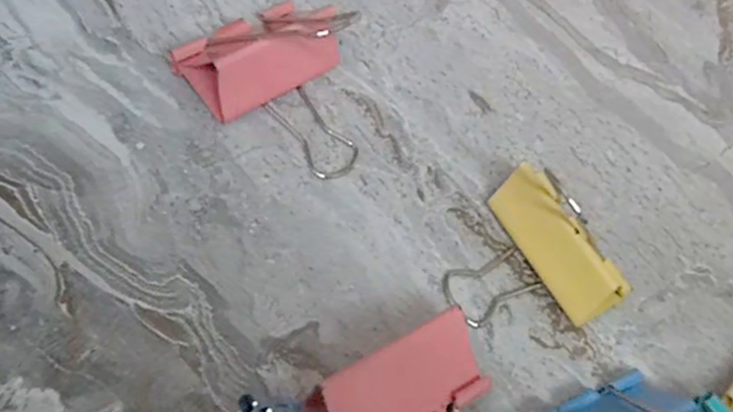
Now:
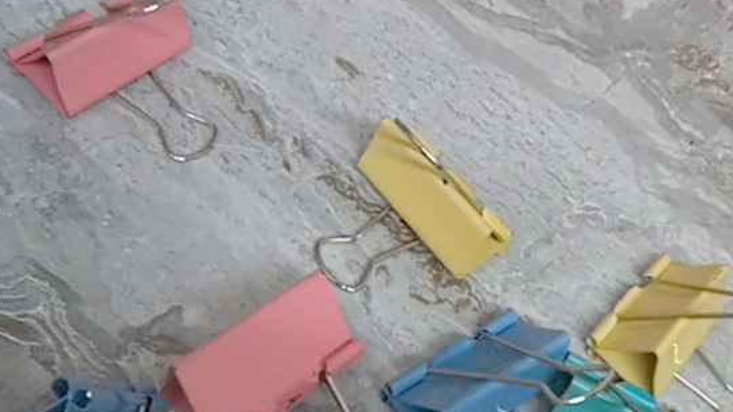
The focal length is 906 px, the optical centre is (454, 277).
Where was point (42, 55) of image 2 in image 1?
[206, 61]
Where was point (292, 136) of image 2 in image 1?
[426, 165]
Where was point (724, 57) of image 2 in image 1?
out of view
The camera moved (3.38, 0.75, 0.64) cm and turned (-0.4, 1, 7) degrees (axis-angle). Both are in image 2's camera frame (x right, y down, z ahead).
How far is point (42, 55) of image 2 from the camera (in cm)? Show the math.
Match in image 1: (206, 61)
Lens distortion: small, but non-square pixels can throw off triangulation
Depth by eye ≈ 26.7 cm
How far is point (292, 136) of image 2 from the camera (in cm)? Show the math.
Match in image 1: (426, 165)
Lens distortion: small, but non-square pixels can throw off triangulation
Depth by eye ≈ 29.7 cm
